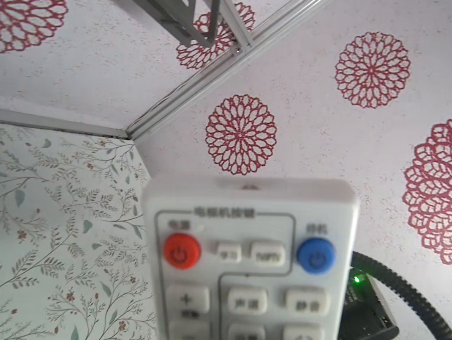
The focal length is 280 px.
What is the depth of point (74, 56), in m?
0.52
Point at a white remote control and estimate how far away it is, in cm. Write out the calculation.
Position in the image: (252, 241)
Opposite edges: (157, 312), (341, 312)
Span in pixels = 341 - 157 = 184 px
True span ≈ 4.4 cm
Depth = focal length · true span / span in pixels = 280 · 4.4 / 184 = 6.7 cm
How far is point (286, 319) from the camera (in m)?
0.07
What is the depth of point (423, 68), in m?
0.67
